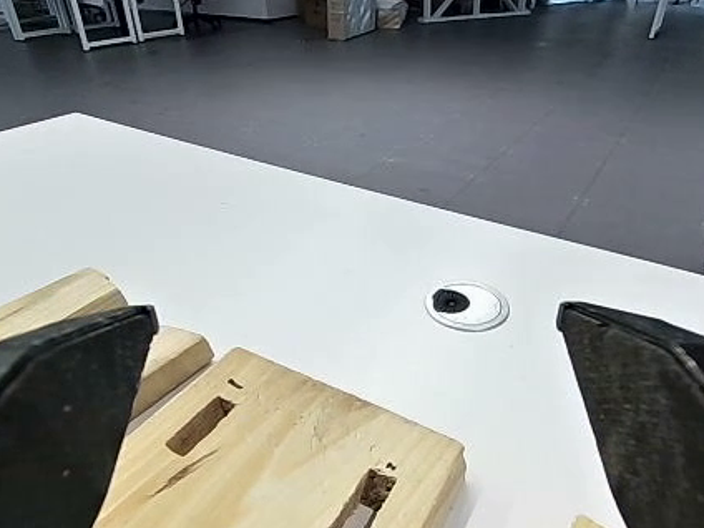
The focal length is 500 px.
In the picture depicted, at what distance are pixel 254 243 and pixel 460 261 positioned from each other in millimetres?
178

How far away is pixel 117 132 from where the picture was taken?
726 mm

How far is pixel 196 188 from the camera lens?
0.552m

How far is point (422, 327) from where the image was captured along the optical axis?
0.340 m

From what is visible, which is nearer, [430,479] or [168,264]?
[430,479]

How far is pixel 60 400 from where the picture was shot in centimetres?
6.9

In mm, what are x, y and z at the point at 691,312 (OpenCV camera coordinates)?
(231, 34, 346)

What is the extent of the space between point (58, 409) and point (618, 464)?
8.4 centimetres

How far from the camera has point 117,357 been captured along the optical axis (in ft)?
0.272

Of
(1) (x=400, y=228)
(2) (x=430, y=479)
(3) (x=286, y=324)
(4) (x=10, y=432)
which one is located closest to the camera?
(4) (x=10, y=432)

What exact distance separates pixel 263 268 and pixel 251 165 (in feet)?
0.773

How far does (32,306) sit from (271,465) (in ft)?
0.769

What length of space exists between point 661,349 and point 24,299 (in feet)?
1.304

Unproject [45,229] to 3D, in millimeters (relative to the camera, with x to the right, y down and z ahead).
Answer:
(-289, -32, 476)

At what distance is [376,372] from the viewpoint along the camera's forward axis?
306 mm

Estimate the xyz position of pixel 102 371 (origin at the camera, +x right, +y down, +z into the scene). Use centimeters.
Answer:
(-3.9, 1.7, 7.8)

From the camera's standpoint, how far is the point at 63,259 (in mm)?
430

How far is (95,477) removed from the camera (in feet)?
0.245

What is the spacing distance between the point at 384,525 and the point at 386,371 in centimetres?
11.8

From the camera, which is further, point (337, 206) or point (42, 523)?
point (337, 206)

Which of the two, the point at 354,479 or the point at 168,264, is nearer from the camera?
the point at 354,479

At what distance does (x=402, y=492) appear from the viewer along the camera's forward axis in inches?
8.18

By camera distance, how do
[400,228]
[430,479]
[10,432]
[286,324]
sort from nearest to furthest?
[10,432], [430,479], [286,324], [400,228]
